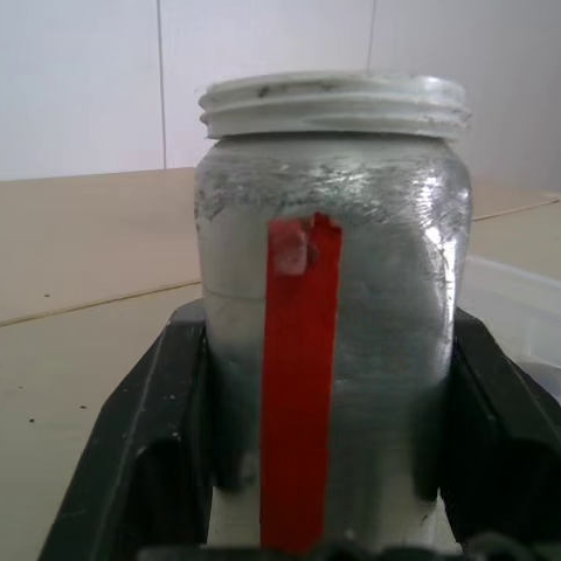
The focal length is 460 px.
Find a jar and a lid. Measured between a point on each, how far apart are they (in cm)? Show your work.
Jar: at (347, 146), depth ≈ 6.1 cm
Lid: at (298, 102), depth ≈ 6.0 cm
Gap across the image ≈ 0.9 cm
Depth gap = 6.1 − 6.0 = 0.1 cm
Total distance = √(gap across the image² + depth gap²) = √(0.9² + 0.1²) = 0.9 cm
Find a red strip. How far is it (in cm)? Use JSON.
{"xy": [304, 248], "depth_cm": 5.8}
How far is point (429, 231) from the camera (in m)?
0.062
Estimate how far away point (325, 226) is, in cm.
5.9
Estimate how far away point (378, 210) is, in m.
0.060
